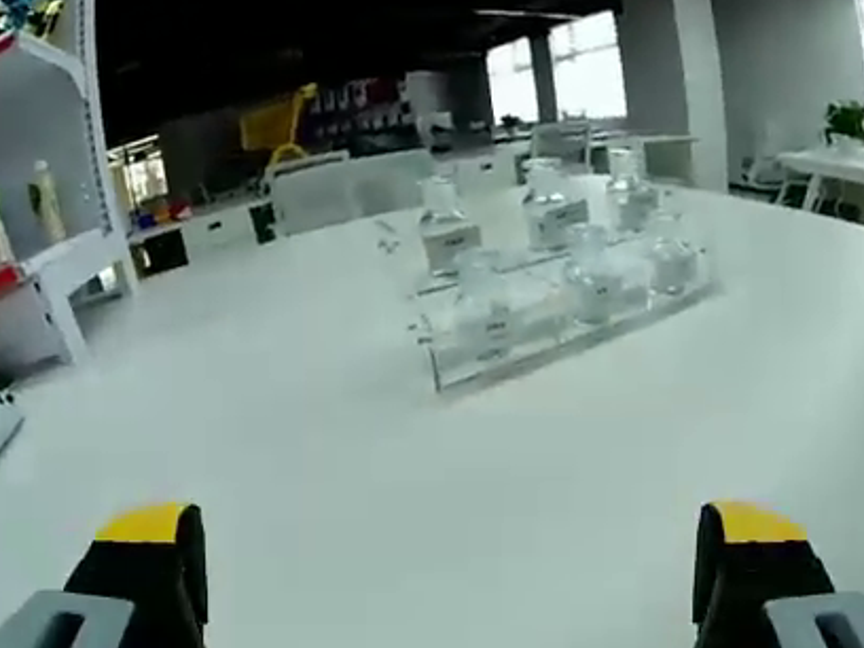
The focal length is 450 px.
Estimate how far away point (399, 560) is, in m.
0.20
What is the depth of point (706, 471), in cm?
22.2
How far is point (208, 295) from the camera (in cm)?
70.9
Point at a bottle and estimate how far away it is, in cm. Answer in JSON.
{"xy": [450, 234], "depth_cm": 37.8}
